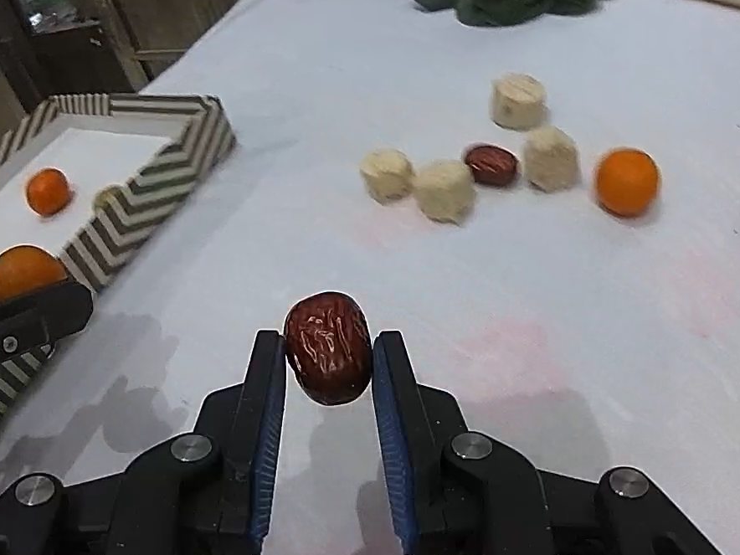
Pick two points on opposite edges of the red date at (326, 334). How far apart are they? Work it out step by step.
True size ≈ 2.8 cm
Endpoints: (319, 293), (338, 405)
Apparent size = √((338 − 319)² + (405 − 293)²) = 114 px
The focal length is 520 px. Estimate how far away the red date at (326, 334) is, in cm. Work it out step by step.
Depth = focal length × true size / apparent size = 520 × 2.8 / 114 = 12.8 cm
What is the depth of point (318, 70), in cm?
38.8
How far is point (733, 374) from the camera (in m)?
0.14
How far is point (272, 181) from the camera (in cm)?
30.1
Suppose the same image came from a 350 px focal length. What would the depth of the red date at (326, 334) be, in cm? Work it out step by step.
Depth = focal length × true size / apparent size = 350 × 2.8 / 114 = 8.6 cm
